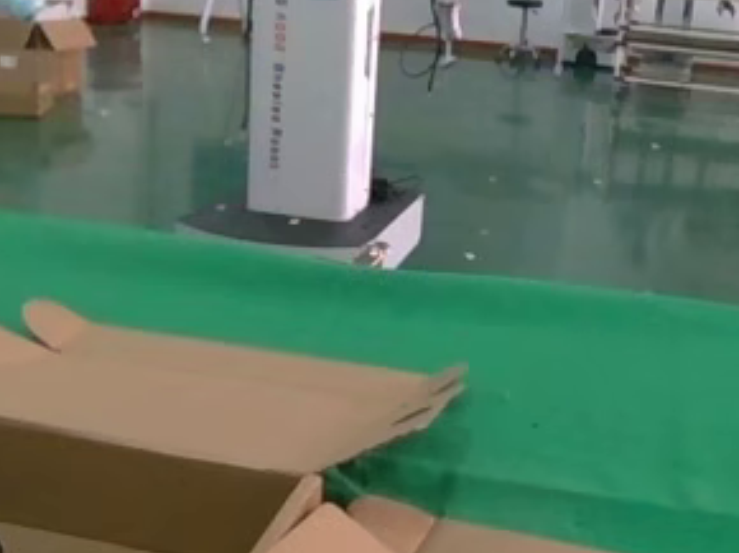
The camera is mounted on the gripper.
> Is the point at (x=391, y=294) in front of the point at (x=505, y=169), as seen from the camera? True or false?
true
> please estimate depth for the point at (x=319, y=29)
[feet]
~8 ft
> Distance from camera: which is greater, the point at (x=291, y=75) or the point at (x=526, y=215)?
the point at (x=526, y=215)
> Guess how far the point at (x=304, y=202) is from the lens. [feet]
~9 ft
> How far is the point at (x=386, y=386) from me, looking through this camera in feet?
~2 ft
